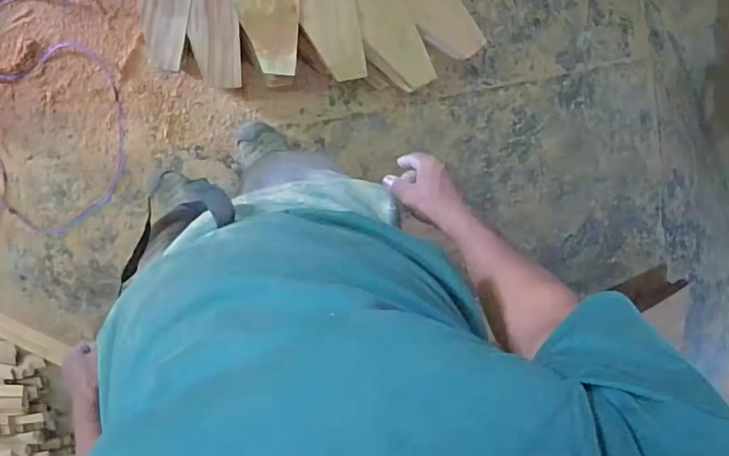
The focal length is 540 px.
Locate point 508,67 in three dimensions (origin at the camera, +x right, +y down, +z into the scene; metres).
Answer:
(0.437, -0.439, 1.478)

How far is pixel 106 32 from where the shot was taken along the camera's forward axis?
1.17 meters

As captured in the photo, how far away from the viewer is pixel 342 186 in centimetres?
62.7

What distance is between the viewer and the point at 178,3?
0.97 meters

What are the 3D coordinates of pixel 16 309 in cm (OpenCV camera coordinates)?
(-95.7, 26.5, 127.9)

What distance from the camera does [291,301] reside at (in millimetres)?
324

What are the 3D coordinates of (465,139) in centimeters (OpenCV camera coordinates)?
(29.3, -24.0, 149.5)

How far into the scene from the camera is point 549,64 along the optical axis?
4.923ft

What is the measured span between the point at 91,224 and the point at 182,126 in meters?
0.36

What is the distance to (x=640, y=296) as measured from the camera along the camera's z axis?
1911 millimetres

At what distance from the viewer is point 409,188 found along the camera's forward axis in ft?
2.27

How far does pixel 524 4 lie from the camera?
1.45m

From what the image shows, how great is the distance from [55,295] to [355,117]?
957 mm

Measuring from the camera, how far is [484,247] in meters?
0.57
